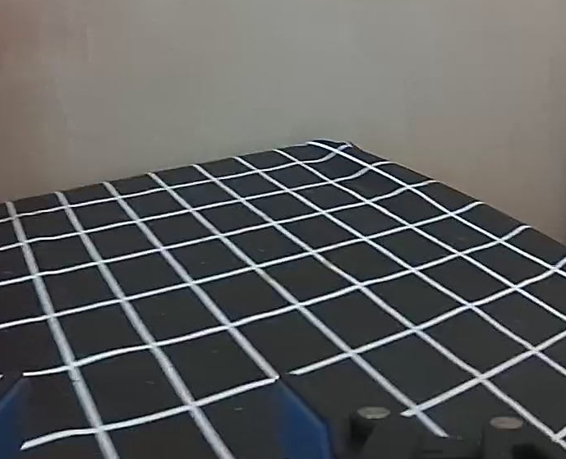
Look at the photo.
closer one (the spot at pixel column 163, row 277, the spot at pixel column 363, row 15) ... the spot at pixel column 163, row 277
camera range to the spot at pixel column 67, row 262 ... 34.6 centimetres
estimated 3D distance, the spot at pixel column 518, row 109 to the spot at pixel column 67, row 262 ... 60.5 centimetres
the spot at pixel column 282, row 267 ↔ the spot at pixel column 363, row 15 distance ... 32.7 centimetres
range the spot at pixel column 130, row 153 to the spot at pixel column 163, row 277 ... 19.3 centimetres
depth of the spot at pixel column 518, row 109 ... 73.3 centimetres
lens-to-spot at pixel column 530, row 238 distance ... 38.3 centimetres
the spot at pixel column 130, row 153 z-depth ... 49.3 centimetres
